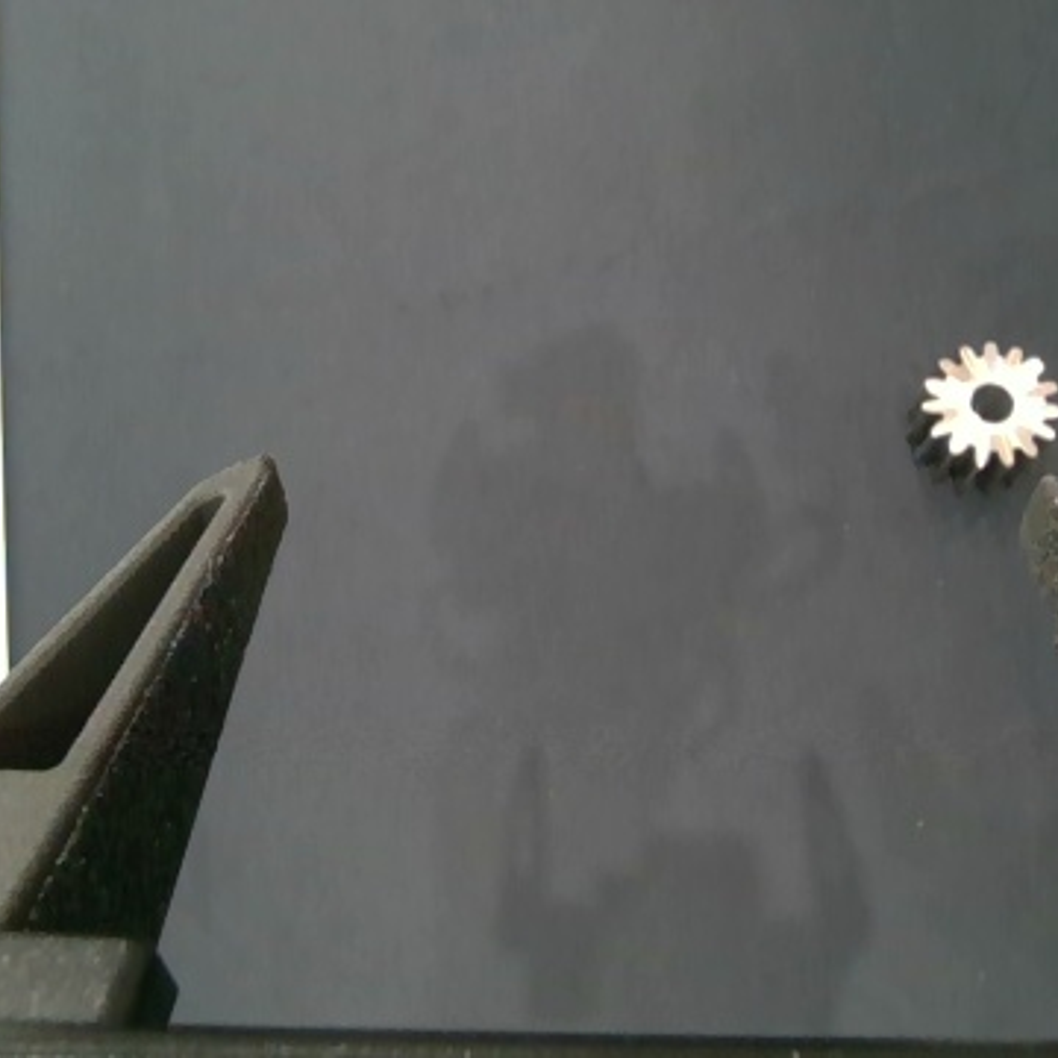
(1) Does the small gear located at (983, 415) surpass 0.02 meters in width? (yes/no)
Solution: yes
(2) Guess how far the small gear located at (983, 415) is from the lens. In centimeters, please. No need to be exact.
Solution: 37 centimeters
